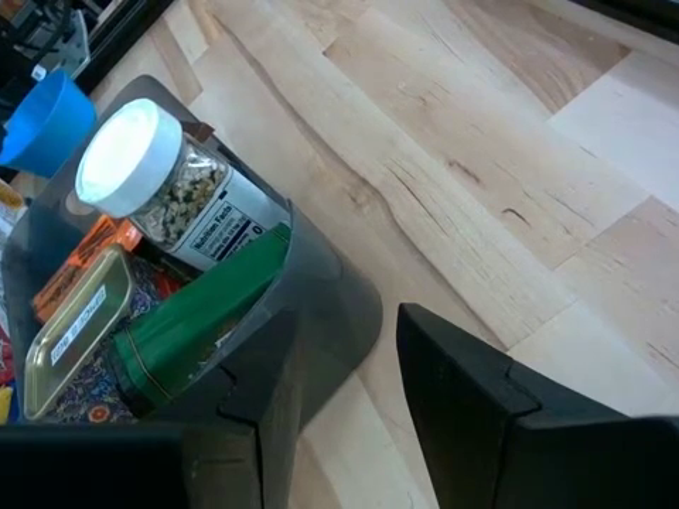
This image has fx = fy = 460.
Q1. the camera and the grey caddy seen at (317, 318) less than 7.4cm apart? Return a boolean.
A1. False

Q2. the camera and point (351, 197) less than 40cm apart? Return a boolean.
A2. True

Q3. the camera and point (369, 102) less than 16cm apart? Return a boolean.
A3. False

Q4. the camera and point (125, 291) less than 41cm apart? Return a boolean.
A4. True

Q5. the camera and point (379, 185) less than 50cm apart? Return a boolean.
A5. True

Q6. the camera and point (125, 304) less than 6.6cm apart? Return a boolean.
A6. False

